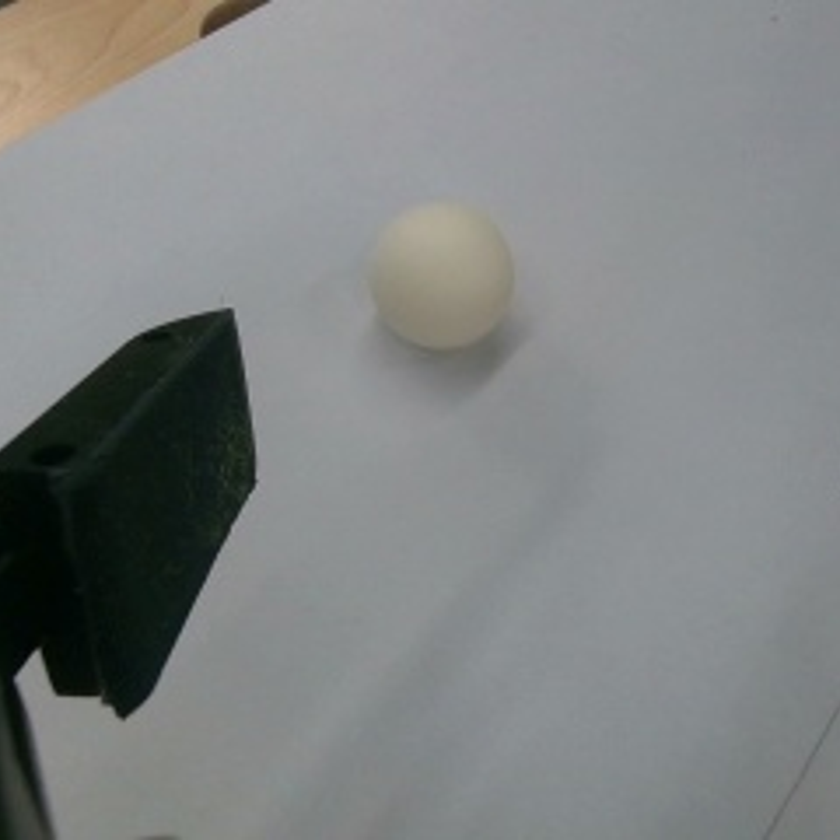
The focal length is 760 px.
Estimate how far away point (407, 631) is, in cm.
18.1
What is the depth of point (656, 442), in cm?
21.2
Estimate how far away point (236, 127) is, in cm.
26.1
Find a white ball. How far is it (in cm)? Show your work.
Location: (439, 264)
Edge pixels: (442, 204), (442, 348)
Span in pixels = 348 - 204 = 144 px
True span ≈ 3.8 cm
Distance from the camera = focal length · true span / span in pixels = 760 · 3.8 / 144 = 20.1 cm
